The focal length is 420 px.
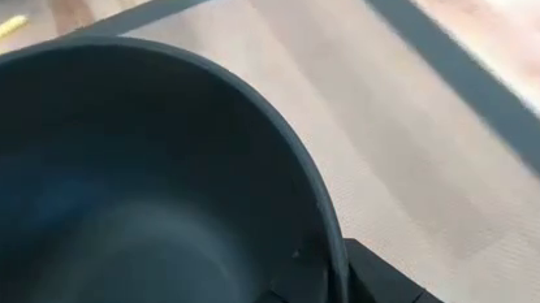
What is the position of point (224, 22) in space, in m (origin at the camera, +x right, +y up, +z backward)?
(-0.030, 0.086, -0.293)

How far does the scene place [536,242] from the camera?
0.17 metres

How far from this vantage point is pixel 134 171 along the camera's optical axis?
0.476 feet

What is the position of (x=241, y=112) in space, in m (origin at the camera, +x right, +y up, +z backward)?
(-0.007, 0.010, -0.115)

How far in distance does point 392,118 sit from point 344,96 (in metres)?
0.03

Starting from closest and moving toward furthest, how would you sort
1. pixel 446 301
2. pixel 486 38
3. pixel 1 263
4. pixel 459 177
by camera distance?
pixel 1 263 → pixel 446 301 → pixel 459 177 → pixel 486 38

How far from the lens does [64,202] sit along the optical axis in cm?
14.7

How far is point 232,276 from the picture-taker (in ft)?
0.45

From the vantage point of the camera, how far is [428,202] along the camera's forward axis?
19.2 cm

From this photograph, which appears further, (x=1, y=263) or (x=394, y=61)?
(x=394, y=61)

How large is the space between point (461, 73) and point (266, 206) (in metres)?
0.17

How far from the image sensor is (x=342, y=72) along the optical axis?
0.819 feet

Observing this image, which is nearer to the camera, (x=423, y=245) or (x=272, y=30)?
(x=423, y=245)

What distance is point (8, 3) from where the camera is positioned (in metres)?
0.35

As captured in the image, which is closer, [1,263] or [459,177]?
[1,263]

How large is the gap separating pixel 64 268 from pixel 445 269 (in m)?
0.15

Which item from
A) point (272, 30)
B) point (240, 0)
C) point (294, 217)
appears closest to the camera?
point (294, 217)

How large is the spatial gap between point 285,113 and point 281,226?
0.403 feet

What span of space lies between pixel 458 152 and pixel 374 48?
0.285 feet

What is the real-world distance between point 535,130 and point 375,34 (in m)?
0.11

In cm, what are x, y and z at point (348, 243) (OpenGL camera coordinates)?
(1.9, -2.2, -9.9)

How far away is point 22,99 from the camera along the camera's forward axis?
0.13m

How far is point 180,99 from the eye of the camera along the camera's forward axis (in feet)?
0.41
